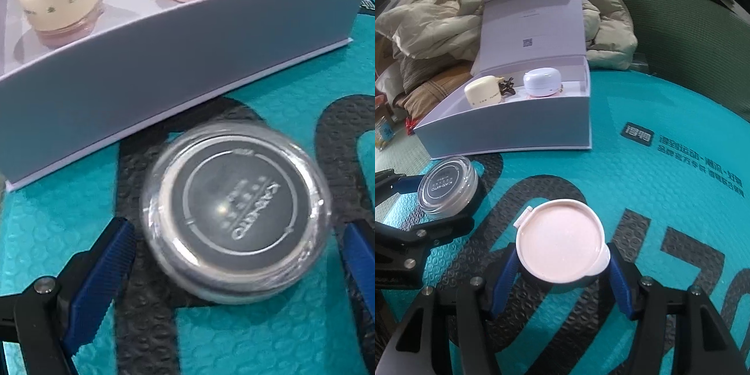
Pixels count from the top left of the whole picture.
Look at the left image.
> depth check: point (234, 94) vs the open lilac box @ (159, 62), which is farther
Looks like point (234, 94).
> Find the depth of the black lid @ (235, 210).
Estimated at 3.9 inches.
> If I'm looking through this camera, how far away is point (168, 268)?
Close to 4.0 inches.
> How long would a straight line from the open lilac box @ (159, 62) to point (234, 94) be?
They're about 2.0 inches apart.
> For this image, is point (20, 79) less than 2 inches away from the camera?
No.
